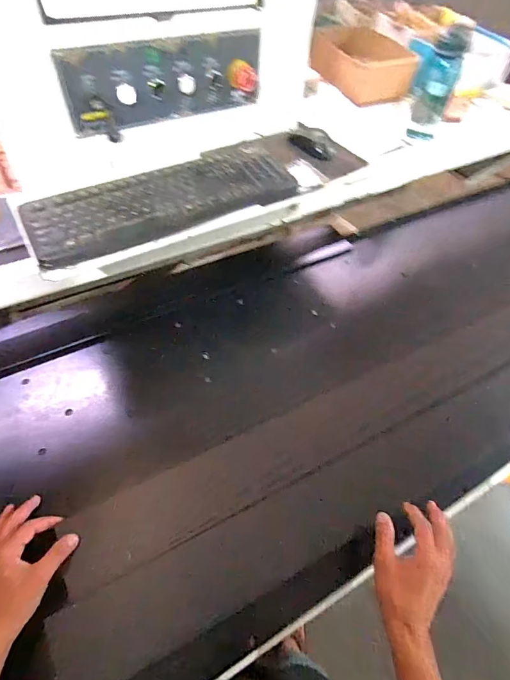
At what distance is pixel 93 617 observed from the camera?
451 millimetres

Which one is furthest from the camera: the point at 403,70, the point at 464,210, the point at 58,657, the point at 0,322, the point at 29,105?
the point at 403,70

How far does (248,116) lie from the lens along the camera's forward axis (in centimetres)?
81.2

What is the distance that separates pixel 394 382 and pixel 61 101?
0.76 metres

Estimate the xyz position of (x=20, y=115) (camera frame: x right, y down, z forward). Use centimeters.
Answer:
(-38.3, -36.6, 60.7)

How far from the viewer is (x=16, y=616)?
413mm

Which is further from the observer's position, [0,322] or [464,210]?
[464,210]

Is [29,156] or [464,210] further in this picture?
[464,210]

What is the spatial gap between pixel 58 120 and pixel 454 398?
2.755 feet

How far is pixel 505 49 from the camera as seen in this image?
141.4 centimetres

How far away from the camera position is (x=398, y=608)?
41.9 centimetres

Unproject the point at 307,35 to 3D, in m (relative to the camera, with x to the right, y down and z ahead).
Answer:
(0.112, -0.642, 0.785)

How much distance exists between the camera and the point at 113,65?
619 millimetres

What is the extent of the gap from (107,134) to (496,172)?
170.0cm

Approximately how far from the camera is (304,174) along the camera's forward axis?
730 mm

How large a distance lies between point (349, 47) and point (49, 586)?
1.79 m

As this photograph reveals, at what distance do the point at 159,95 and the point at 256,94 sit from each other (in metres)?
0.22

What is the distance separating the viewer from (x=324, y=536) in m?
0.54

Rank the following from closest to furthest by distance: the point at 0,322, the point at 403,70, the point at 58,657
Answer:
the point at 58,657 → the point at 0,322 → the point at 403,70

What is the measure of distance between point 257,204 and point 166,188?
16.1cm

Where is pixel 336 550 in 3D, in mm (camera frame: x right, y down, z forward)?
(115, 300, 528)

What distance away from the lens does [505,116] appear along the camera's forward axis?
132.9cm

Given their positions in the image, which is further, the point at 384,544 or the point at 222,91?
the point at 222,91
